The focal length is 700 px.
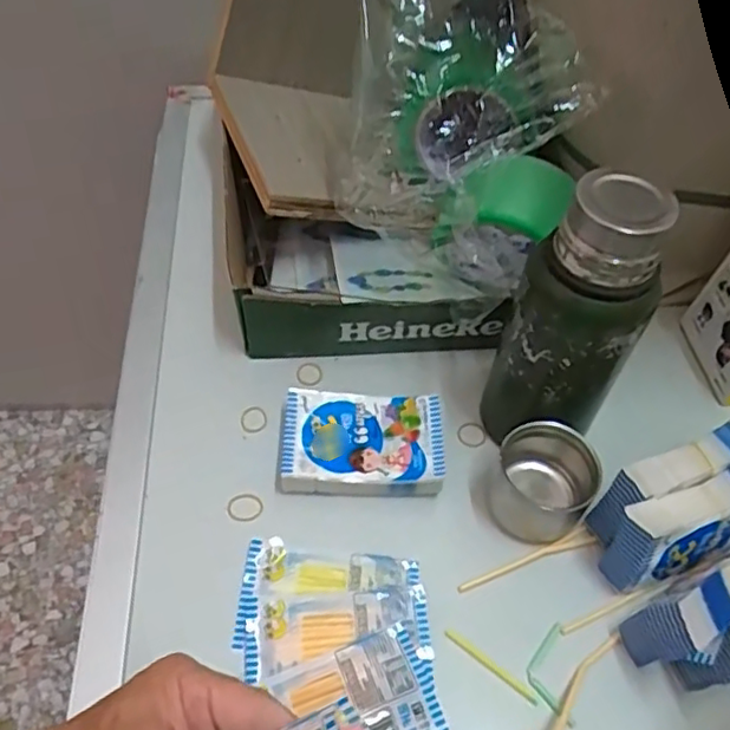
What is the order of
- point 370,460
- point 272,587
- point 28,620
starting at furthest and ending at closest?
point 28,620, point 370,460, point 272,587

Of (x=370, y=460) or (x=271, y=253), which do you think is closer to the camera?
(x=370, y=460)

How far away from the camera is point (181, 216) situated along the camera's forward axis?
2.121 feet

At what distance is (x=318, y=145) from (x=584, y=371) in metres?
0.294

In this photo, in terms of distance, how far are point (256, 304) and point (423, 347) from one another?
0.434 ft

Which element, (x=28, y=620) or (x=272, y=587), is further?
(x=28, y=620)

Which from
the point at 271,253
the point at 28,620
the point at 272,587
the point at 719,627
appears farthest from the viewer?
the point at 28,620

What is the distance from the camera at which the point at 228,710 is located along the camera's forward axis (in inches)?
12.33

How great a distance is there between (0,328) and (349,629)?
37.67 inches

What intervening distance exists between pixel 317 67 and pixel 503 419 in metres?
0.391

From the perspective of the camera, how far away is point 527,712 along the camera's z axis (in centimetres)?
38.7

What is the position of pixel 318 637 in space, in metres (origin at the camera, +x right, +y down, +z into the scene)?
(-0.026, 0.154, 0.397)

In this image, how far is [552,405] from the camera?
1.515ft

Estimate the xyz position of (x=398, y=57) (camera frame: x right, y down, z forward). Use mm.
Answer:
(22, -200, 458)

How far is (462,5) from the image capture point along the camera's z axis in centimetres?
46.8

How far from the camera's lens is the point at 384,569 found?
42.7 centimetres

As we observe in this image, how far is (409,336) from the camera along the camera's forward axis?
521 millimetres

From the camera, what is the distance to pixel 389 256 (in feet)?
1.927

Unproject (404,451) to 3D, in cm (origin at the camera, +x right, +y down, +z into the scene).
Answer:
(2.6, 5.7, 46.5)

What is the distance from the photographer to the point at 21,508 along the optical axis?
1.161 meters

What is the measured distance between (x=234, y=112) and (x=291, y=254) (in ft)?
0.424

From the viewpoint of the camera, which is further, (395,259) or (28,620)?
(28,620)

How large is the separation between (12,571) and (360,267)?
855mm
